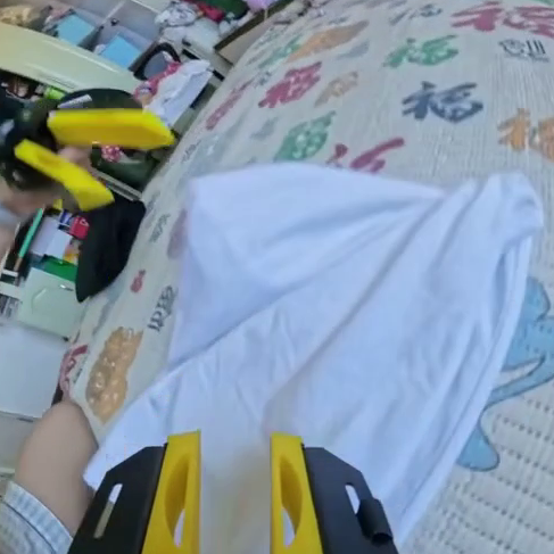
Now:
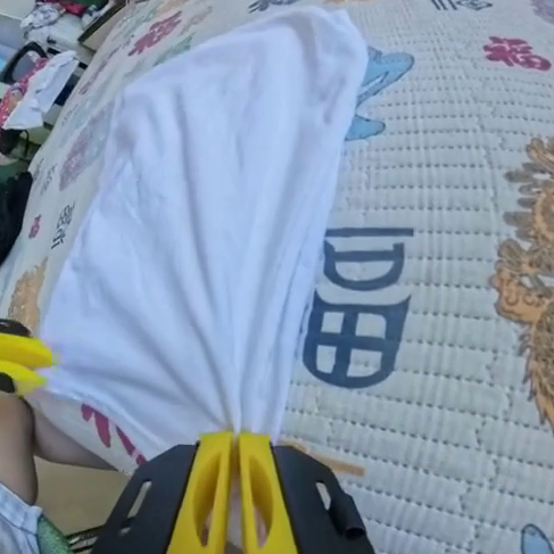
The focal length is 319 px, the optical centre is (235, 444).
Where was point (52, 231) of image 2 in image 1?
[152, 306]
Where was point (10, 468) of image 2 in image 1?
[70, 507]
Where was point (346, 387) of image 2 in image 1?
out of view
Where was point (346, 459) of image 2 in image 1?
out of view
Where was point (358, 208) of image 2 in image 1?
out of view
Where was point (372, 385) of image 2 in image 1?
out of view
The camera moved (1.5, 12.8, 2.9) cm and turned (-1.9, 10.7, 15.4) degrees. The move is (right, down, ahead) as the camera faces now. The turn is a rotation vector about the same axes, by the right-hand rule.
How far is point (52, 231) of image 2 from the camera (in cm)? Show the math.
In image 1: (152, 306)
Lens distortion: too large to triangulate
Estimated depth ≈ 32.3 cm
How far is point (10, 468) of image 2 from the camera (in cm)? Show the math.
In image 1: (70, 507)
Lens distortion: too large to triangulate
Estimated depth ≈ 38.9 cm
